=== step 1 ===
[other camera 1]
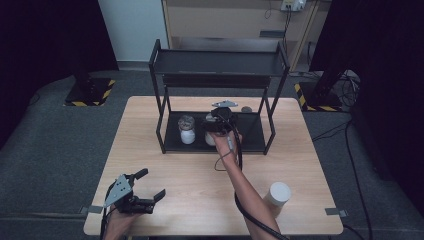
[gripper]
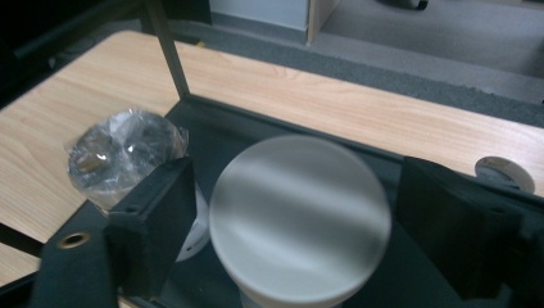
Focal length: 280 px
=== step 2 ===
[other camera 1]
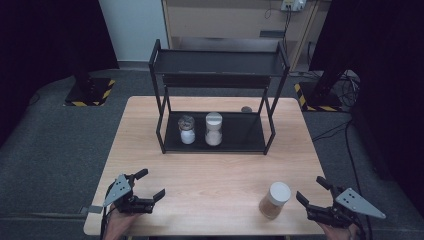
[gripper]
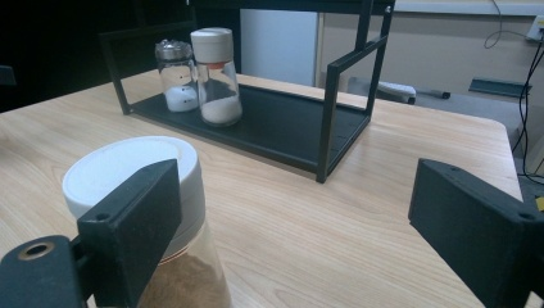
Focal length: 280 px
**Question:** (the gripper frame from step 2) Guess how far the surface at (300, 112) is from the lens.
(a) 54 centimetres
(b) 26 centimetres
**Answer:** a

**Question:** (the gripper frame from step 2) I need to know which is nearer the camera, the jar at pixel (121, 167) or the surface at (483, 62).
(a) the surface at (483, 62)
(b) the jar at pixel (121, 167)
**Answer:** b

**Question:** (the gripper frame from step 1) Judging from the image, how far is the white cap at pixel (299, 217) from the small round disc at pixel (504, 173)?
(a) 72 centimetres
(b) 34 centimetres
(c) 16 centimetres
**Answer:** b

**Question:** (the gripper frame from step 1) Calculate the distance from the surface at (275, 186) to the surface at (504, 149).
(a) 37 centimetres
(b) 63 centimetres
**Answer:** a

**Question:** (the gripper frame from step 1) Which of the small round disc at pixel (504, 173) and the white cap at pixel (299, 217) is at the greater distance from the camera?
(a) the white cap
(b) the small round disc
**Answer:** b

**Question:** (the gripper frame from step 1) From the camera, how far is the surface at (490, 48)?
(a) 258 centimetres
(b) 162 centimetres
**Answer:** b

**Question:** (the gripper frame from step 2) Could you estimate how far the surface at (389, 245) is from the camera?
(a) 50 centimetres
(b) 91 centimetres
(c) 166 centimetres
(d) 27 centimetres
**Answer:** d

